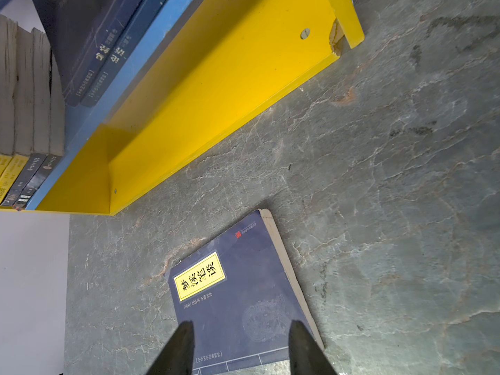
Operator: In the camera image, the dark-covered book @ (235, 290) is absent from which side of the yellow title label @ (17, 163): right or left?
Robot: left
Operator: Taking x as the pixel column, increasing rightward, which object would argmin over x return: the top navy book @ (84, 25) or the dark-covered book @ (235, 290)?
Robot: the top navy book
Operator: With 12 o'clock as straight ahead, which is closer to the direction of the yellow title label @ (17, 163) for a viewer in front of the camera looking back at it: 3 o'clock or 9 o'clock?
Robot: 3 o'clock
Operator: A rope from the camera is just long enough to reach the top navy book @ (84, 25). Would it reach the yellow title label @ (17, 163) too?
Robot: no
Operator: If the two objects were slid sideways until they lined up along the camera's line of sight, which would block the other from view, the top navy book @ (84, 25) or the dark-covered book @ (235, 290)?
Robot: the top navy book
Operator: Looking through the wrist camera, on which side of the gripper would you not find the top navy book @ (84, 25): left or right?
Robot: right
